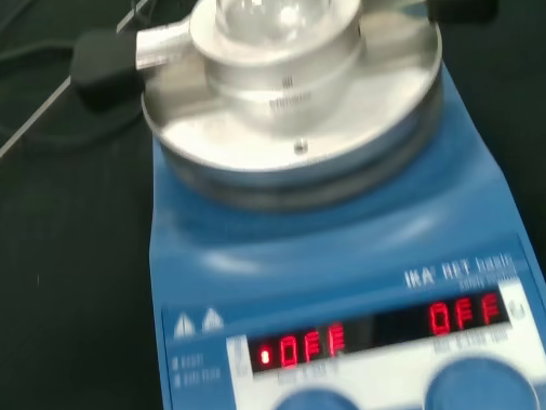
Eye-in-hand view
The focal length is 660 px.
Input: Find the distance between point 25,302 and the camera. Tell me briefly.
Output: 0.369 meters or so.
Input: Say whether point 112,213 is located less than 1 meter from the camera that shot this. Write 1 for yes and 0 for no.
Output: 1
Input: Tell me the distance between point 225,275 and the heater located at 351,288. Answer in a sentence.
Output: They're about 0.056 meters apart.
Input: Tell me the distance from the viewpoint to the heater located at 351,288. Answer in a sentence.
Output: The heater located at 351,288 sits about 0.276 meters away.
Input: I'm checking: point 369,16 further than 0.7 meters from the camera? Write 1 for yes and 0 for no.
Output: 0
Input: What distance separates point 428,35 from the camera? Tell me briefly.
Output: Somewhere near 0.293 meters.
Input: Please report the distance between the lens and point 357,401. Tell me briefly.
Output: Approximately 0.259 meters.
